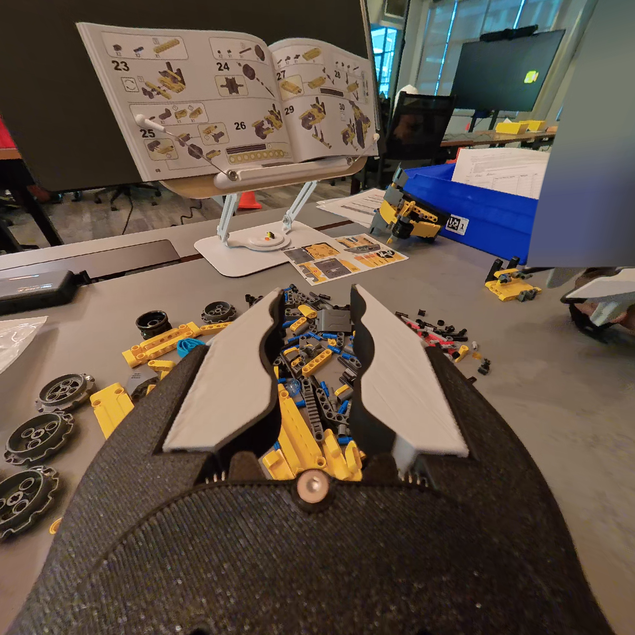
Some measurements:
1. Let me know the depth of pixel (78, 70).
roughly 23.1 centimetres
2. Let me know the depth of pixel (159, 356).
roughly 27.5 centimetres
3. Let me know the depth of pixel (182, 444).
roughly 6.3 centimetres
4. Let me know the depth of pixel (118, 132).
roughly 25.1 centimetres
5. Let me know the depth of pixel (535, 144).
roughly 356.4 centimetres
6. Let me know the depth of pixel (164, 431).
roughly 6.6 centimetres
